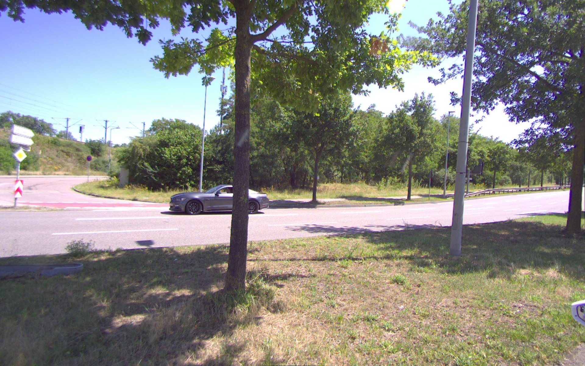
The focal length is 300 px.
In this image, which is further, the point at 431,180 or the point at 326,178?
the point at 431,180

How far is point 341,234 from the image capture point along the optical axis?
300 inches

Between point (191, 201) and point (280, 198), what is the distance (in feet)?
35.4

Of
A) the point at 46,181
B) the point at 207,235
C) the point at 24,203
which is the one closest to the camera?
the point at 207,235

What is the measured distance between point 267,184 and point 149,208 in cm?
1635

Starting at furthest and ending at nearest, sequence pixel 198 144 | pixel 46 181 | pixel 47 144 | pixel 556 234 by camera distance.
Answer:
pixel 47 144 → pixel 46 181 → pixel 198 144 → pixel 556 234

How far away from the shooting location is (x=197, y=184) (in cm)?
2682

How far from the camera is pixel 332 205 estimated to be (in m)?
20.8

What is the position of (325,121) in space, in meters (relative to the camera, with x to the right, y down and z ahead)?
(2.04, -4.01, 19.65)

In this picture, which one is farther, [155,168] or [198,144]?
[198,144]

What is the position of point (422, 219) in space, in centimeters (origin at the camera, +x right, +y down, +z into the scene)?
(551, 141, 1299)

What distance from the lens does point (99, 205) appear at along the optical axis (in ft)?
49.7

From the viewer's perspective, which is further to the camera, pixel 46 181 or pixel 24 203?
pixel 46 181

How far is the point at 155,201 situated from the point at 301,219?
12342 mm

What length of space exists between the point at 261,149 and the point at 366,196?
34.5 ft

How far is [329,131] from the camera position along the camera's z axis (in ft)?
75.8

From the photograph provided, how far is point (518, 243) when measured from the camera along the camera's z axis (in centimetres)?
718

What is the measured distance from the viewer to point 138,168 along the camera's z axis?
26745 millimetres

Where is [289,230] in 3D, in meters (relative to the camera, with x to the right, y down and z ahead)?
(-0.16, 1.32, 9.13)

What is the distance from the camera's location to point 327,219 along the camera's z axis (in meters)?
12.1

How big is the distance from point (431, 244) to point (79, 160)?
205 feet

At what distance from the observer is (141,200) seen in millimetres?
20104

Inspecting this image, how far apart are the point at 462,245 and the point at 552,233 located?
4177mm
